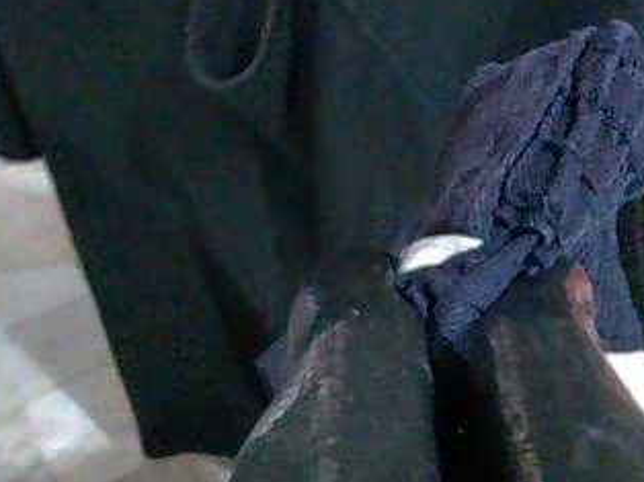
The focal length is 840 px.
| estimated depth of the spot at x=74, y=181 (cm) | 57.2 |
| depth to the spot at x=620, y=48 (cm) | 8.6 |
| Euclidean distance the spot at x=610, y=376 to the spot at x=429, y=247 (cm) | 2.2 |
